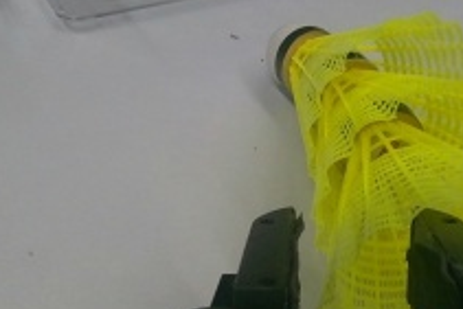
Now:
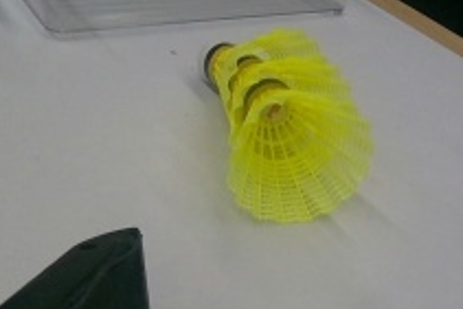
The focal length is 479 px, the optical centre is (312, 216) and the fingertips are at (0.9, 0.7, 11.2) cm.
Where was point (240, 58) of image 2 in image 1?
[336, 54]
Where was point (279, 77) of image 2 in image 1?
[406, 102]
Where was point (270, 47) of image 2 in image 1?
[388, 43]
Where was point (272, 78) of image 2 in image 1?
[394, 104]
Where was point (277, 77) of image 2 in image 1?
[403, 102]
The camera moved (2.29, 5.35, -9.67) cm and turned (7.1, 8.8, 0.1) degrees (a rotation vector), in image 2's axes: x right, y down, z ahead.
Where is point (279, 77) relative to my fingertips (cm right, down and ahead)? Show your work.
In image 1: (406, 102)
Lens distortion: small
Corrected for the turn = (406, 102) rotated by (-7.1, -8.8, -0.1) degrees = (330, 165)
Disparity in y = 165 - 77 = 88 px
Pixels from centre = 165 - 216 = -51 px
Depth = (focal length * move down - pixels from centre * move ahead) / disparity = (479 * 5.35 - (-51) * (-9.67)) / 88 = (2562.65 - 493.17) / 88 = 2069.48 / 88 = 23.5 cm
Right of the camera = (x - centre x) * depth / focal length = (279 - 312) * 23.5 / 479 = -1.6 cm
Down from the camera = (y - centre y) * depth / focal length = (77 - 216) * 23.5 / 479 = -6.8 cm
Offset = (right, down, depth) - fingertips = (-1.6, -6.8, 23.5) - (0.9, 0.7, 11.2) = (-2.5, -7.5, 12.3) cm
Would closing now pinch that exact spot? no
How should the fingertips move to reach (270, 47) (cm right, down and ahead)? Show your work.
In image 1: (388, 43)
Lens distortion: small
Corrected for the turn = (388, 43) rotated by (-7.1, -8.8, -0.1) degrees = (312, 109)
Disparity in y = 109 - 47 = 62 px
Pixels from centre = 109 - 216 = -107 px
Depth = (focal length * move down - pixels from centre * move ahead) / disparity = (479 * 5.35 - (-107) * (-9.67)) / 62 = (2562.65 - 1034.69) / 62 = 1527.96 / 62 = 24.6 cm
Right of the camera = (x - centre x) * depth / focal length = (270 - 312) * 24.6 / 479 = -2.2 cm
Down from the camera = (y - centre y) * depth / focal length = (47 - 216) * 24.6 / 479 = -8.7 cm
Offset = (right, down, depth) - fingertips = (-2.2, -8.7, 24.6) - (0.9, 0.7, 11.2) = (-3.1, -9.4, 13.4) cm
Would closing now pinch that exact spot? no
